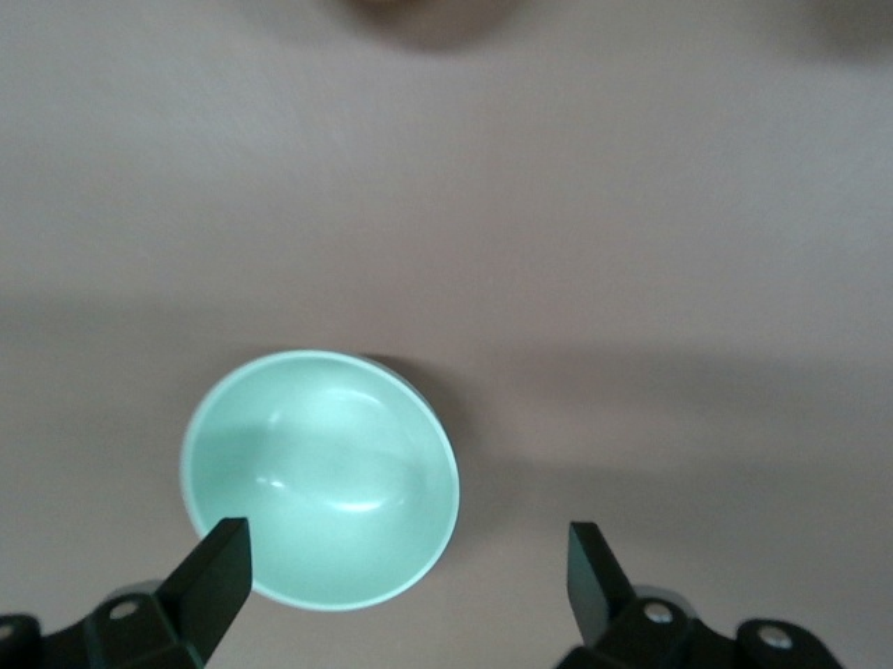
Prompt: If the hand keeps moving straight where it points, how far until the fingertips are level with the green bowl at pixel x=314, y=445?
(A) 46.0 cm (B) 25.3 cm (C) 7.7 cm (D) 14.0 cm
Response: D

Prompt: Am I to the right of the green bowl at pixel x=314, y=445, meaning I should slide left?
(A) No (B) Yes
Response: B

